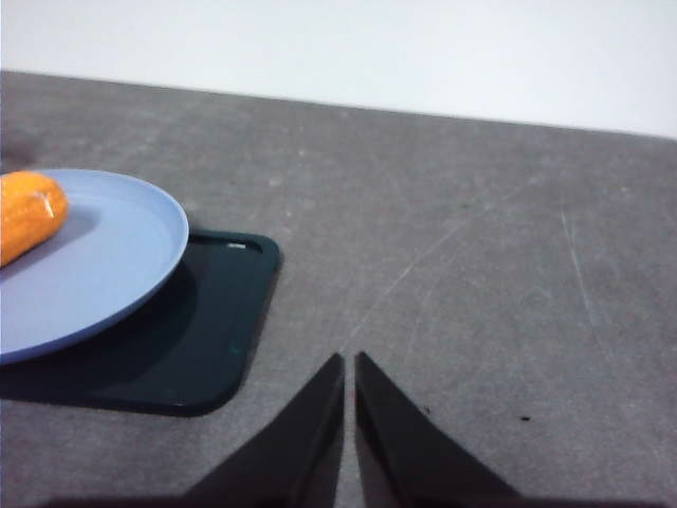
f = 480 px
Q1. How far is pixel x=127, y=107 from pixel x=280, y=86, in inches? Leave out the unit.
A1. 7.9

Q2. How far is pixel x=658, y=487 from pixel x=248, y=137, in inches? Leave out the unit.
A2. 19.2

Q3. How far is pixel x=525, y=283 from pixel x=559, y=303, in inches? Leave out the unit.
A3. 1.1

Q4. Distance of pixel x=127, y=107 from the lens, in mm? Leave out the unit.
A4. 603

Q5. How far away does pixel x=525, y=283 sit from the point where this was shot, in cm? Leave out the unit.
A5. 35.8

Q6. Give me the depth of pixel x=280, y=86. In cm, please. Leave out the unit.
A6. 66.9

